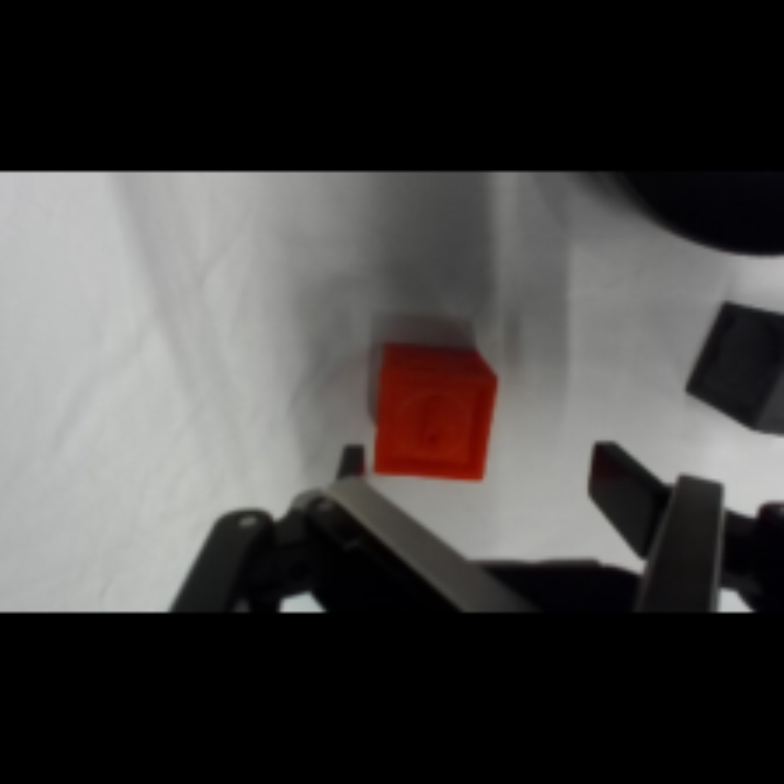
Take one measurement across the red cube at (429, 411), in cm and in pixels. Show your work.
True size ≈ 5.6 cm
Opposite edges: (375, 407), (490, 416)
Apparent size = √((490 - 375)² + (416 - 407)²) = 115 px
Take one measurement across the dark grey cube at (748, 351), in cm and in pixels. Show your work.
True size ≈ 5.7 cm
Opposite edges: (732, 417), (759, 308)
Apparent size = √((759 - 732)² + (417 - 308)²) = 112 px
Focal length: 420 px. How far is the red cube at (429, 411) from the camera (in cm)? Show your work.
Distance from the camera = focal length · true size / apparent size = 420 · 5.6 / 115 = 20.5 cm
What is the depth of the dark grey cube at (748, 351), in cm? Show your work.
Distance from the camera = focal length · true size / apparent size = 420 · 5.7 / 112 = 21.4 cm
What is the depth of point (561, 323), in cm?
23.8
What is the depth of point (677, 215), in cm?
18.8
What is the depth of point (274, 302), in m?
0.234
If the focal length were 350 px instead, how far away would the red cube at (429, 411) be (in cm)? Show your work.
Distance from the camera = focal length · true size / apparent size = 350 · 5.6 / 115 = 17.0 cm
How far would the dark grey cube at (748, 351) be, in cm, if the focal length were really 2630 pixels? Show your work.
Distance from the camera = focal length · true size / apparent size = 2630 · 5.7 / 112 = 133.8 cm
